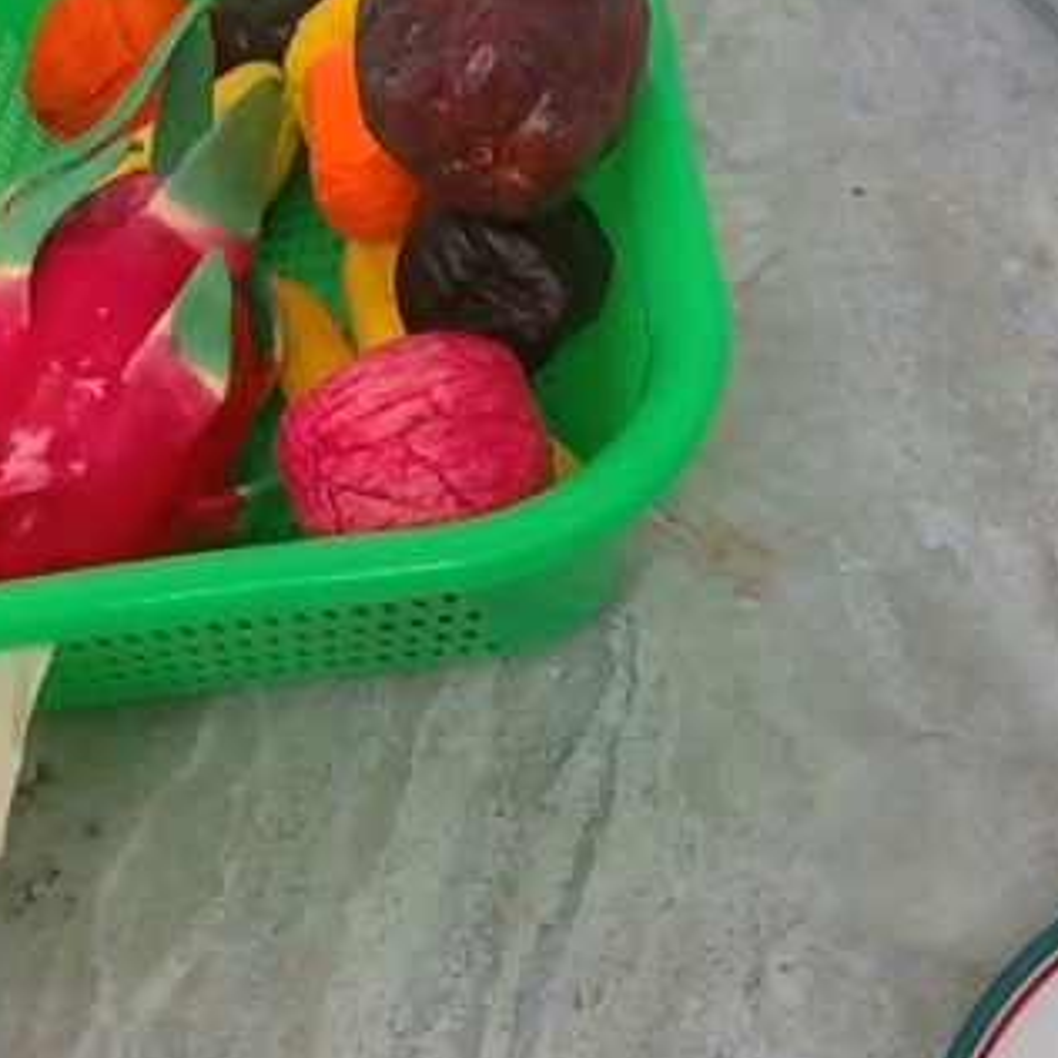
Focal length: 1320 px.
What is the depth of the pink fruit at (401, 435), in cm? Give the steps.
Real span ~ 6.1 cm
Edge pixels: (283, 465), (533, 403)
Apparent span = sqrt((533 - 283)**2 + (465 - 403)**2) = 258 px
Distance = focal length * real span / apparent span = 1320 * 6.1 / 258 = 31.2 cm
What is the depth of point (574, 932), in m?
0.315
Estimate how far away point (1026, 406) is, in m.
0.377
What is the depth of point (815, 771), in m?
0.325
